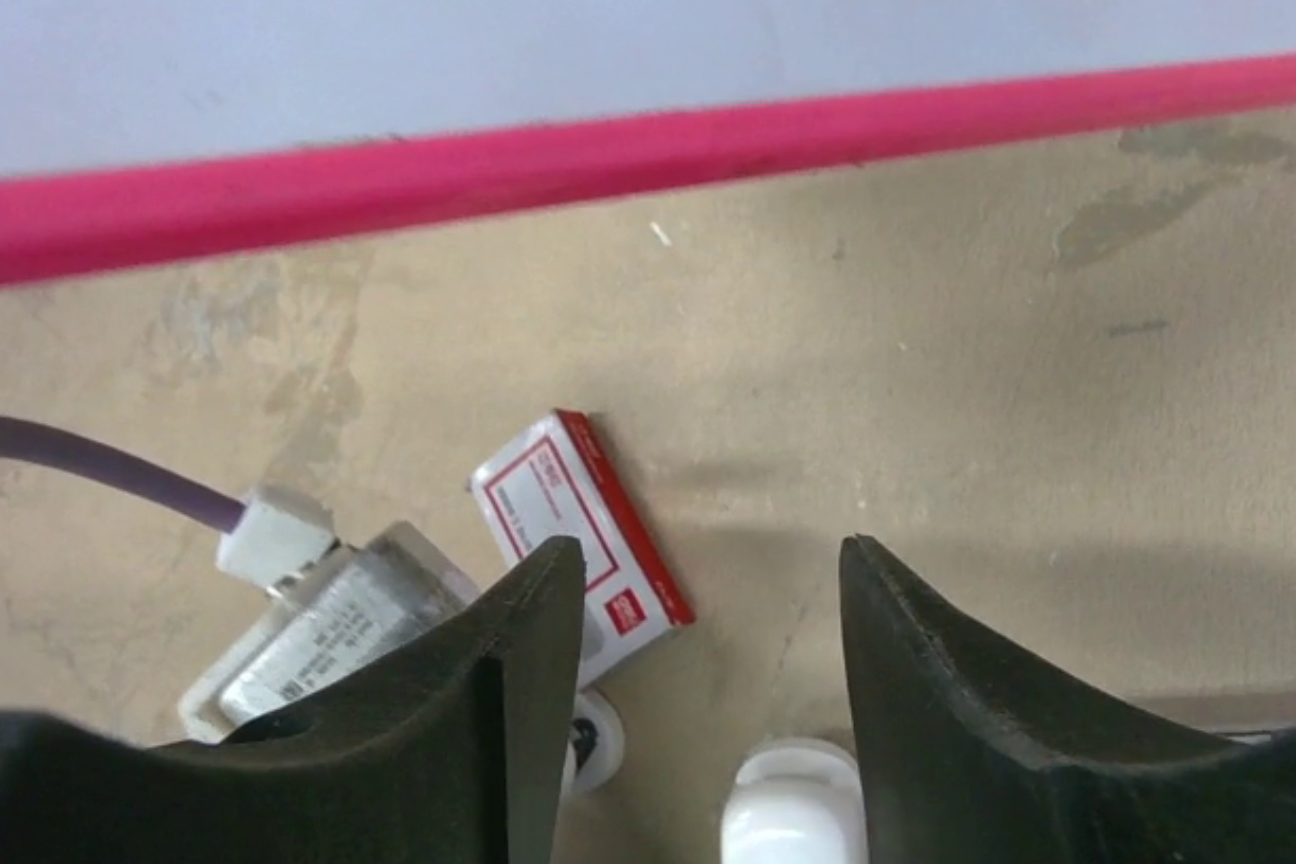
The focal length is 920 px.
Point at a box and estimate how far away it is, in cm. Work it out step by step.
Position in the image: (543, 488)
Edges: (519, 437), (637, 650)
Apparent span = sqrt((637 - 519)^2 + (650 - 437)^2) = 244 px
True span: about 6.7 cm
Distance = focal length * true span / apparent span = 920 * 6.7 / 244 = 25.3 cm
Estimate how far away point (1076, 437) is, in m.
0.206
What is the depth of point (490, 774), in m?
0.087
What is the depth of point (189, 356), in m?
0.346
